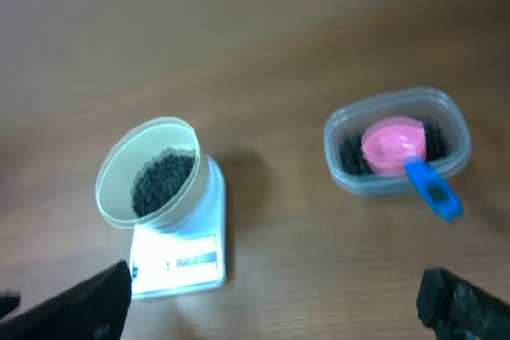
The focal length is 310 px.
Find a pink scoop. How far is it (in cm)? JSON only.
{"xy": [393, 140], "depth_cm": 38.7}
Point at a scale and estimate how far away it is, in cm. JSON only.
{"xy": [177, 256], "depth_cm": 43.7}
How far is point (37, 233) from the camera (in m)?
0.584
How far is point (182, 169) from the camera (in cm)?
46.7
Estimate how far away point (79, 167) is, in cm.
64.4
